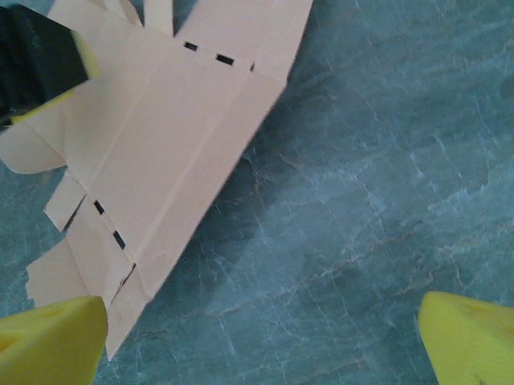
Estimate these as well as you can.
Query: How far does the paper box at (150, 136) sit to either side of the jaws?
Result: Left: 8.3 cm.
Query: Tell me the along-axis distance from the gripper's tips to the paper box at (150, 136).
Result: 16.1 cm.
